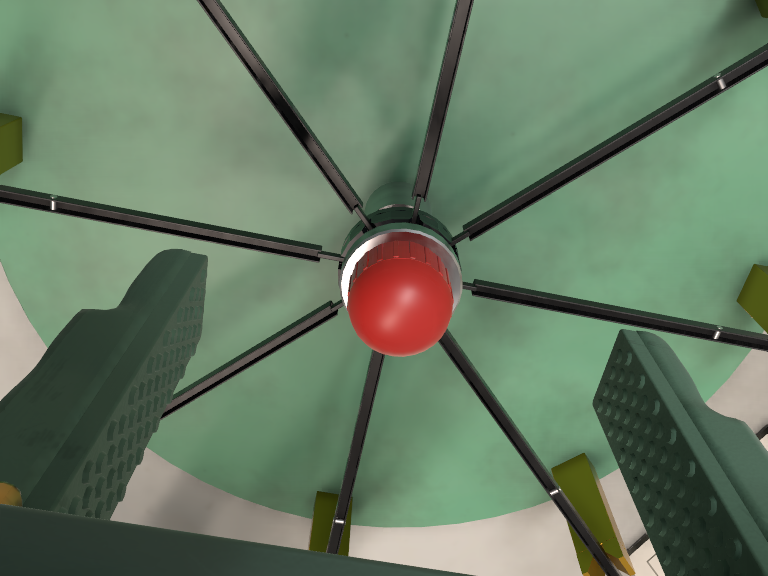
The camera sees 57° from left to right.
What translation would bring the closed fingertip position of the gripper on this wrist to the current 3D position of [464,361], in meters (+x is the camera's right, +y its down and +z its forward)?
(0.020, 0.014, 0.073)

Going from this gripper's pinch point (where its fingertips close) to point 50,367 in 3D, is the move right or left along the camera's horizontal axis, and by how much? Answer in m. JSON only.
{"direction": "left", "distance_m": 0.053}

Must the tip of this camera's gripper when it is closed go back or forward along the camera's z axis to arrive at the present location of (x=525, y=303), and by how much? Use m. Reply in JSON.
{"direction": "forward", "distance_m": 0.061}

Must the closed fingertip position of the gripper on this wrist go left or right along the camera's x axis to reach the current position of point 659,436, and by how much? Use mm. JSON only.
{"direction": "right", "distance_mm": 43}

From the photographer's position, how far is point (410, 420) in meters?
0.29

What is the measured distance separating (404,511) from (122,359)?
0.23 meters

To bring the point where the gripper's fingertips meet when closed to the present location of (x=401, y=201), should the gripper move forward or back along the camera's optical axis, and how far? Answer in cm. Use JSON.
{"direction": "forward", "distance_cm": 7.9}

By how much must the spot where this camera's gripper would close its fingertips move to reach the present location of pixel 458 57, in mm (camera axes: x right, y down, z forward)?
(14, -68, 30)

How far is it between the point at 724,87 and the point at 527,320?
0.11 metres

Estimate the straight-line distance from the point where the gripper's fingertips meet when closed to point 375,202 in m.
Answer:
0.10

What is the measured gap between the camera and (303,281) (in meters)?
0.27

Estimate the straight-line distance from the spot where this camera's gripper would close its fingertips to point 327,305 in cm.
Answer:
6.7

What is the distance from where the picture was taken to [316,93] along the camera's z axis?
0.24 metres

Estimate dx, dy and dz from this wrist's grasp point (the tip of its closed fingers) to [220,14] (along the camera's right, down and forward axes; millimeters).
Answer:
(-47, -79, 29)

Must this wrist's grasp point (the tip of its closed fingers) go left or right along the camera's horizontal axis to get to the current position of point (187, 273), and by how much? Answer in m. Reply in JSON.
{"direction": "left", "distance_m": 0.043}

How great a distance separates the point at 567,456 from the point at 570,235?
101 millimetres

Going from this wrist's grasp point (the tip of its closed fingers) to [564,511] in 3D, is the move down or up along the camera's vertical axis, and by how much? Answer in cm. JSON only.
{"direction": "down", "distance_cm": 6.9}

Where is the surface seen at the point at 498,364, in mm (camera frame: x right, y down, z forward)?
(45, 30, 283)

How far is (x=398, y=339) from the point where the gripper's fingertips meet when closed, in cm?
3.1

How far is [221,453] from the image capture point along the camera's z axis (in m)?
0.30
